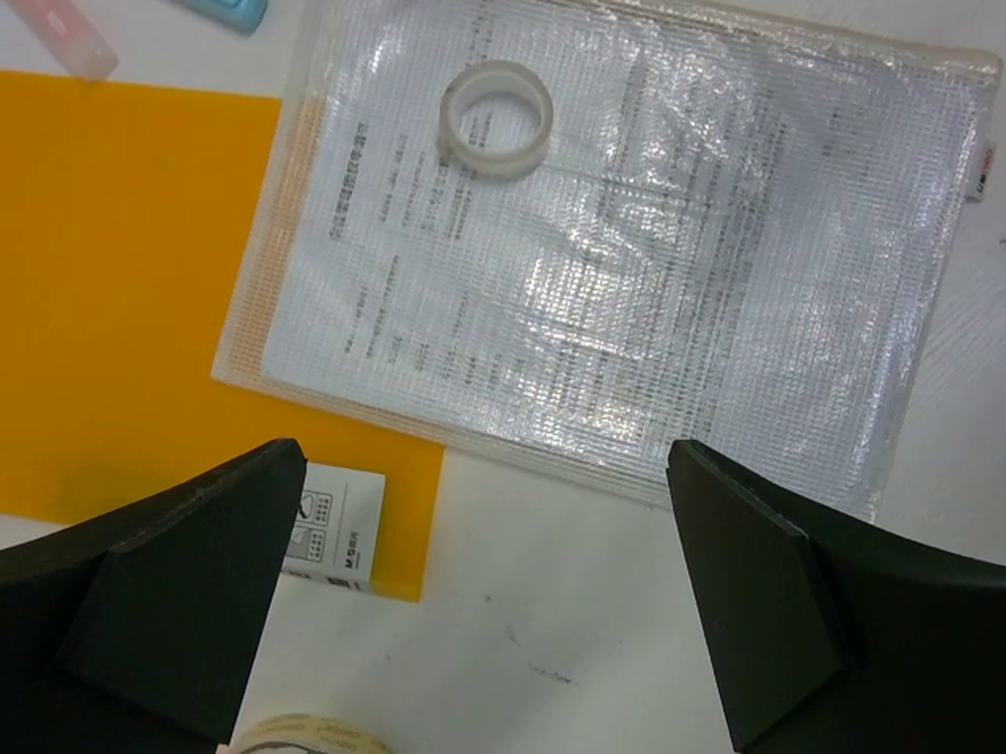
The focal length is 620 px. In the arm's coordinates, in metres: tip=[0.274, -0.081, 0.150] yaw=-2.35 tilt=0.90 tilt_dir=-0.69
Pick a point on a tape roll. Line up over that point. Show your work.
Tape roll: at (494, 77)
Going straight down, the gripper lands at: (529, 421)
Error right in the picture ≈ -0.015 m
Error up in the picture ≈ 0.165 m
Picture right, in the arm's axes = (cos(yaw), sin(yaw)) = (cos(-2.35), sin(-2.35)) = (-0.703, -0.711)
Picture up, in the arm's axes = (-sin(yaw), cos(yaw)) = (0.711, -0.703)
Move = error right × picture right + error up × picture up = -0.015 × (-0.703, -0.711) + 0.165 × (0.711, -0.703) = (0.128, -0.105) m
Target = tip + move = (0.274, -0.081) + (0.128, -0.105) = (0.402, -0.186) m
Distance to move = √(0.128² + (-0.105)²) = 0.166 m
Lined up to begin with (within 0.02 m)? 0.166 ≥ 0.02, so no
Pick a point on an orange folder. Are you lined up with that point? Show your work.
Orange folder: at (131, 181)
Going straight down, the gripper lands at: (529, 421)
Error right in the picture ≈ -0.209 m
Error up in the picture ≈ 0.126 m
Picture right, in the arm's axes = (cos(yaw), sin(yaw)) = (cos(-2.35), sin(-2.35)) = (-0.703, -0.711)
Picture up, in the arm's axes = (-sin(yaw), cos(yaw)) = (0.711, -0.703)
Move = error right × picture right + error up × picture up = -0.209 × (-0.703, -0.711) + 0.126 × (0.711, -0.703) = (0.237, 0.060) m
Target = tip + move = (0.274, -0.081) + (0.237, 0.060) = (0.511, -0.021) m
Distance to move = √(0.237² + 0.060²) = 0.244 m
Lined up (within 0.02 m)? 0.244 ≥ 0.02, so no
